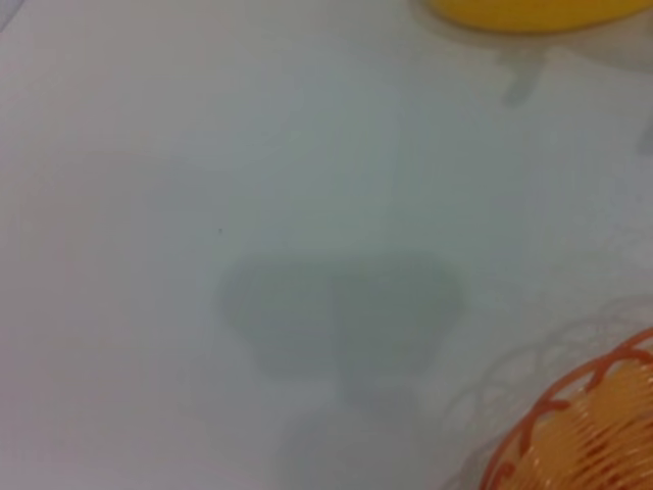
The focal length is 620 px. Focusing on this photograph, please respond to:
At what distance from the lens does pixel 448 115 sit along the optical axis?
358 millimetres

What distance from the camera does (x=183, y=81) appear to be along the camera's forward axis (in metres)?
0.40

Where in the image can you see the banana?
(519, 9)

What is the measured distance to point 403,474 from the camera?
26.5 cm

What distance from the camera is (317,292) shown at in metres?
0.31

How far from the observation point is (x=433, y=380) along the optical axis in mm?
283

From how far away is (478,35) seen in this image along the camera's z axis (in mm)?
384

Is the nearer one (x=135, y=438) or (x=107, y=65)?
(x=135, y=438)

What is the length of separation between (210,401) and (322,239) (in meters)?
0.10

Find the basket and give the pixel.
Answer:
(586, 429)

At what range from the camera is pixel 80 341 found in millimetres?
319

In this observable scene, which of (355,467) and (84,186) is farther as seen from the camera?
(84,186)

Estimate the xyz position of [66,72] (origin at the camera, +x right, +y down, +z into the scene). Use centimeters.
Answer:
(-16.9, -11.7, 42.1)

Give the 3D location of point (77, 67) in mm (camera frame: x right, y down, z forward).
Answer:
(-163, -121, 422)

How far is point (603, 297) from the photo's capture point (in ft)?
0.96

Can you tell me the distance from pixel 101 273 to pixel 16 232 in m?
0.06

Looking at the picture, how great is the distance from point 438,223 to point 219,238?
4.62 inches

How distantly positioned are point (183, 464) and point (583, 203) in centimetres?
23.1

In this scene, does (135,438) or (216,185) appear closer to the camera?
(135,438)
